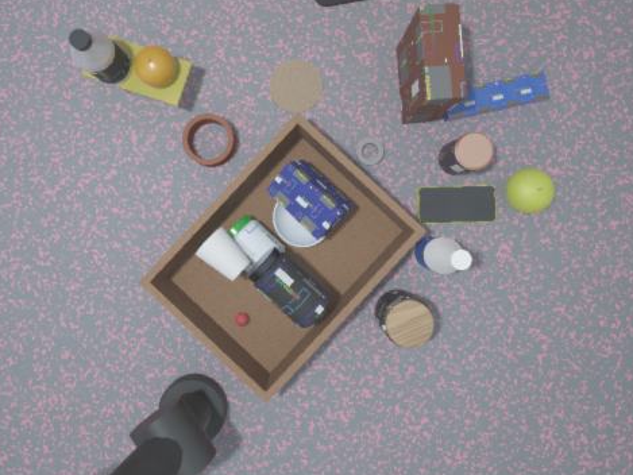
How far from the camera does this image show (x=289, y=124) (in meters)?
0.914

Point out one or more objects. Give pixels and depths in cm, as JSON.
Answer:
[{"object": "bottle", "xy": [440, 254], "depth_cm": 87.2}, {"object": "jar", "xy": [289, 288], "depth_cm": 88.8}, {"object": "coaster", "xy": [296, 85], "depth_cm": 102.7}, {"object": "box", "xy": [501, 96], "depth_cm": 100.5}]

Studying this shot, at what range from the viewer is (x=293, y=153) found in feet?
3.384

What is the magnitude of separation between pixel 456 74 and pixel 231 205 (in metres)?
0.470

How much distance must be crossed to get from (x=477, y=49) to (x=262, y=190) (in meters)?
0.497

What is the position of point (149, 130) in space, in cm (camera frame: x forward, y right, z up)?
(102.6, -32.7, 20.9)

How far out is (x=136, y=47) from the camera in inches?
36.42

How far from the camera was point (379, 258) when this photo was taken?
39.77 inches

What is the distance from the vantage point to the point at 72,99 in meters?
1.020

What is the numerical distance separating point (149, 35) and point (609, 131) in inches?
35.77

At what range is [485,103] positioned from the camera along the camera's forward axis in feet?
3.297

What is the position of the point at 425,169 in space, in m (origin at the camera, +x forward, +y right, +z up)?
(1.042, 0.210, 0.132)

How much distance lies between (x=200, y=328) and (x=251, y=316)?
0.134m

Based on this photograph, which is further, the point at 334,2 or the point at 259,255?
the point at 334,2

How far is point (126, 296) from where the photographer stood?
1034mm

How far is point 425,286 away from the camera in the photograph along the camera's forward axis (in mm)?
1049
